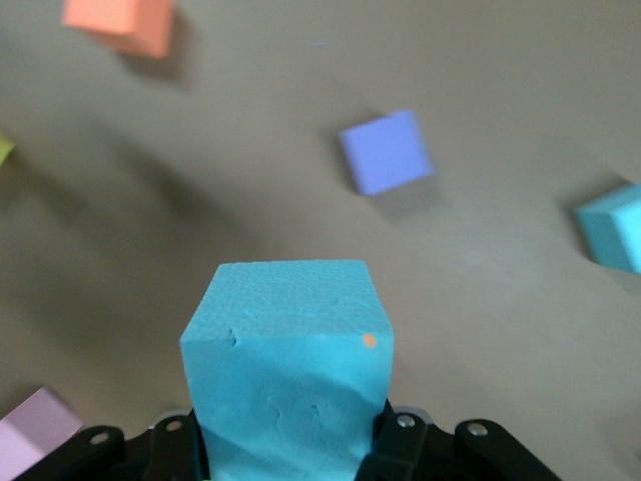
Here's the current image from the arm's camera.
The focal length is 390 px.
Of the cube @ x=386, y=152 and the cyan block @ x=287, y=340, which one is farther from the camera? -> The cube
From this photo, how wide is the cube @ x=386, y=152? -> 6.6 cm
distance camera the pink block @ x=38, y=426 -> 39.9 cm
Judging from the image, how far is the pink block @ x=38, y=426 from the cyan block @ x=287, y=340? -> 43.9 cm
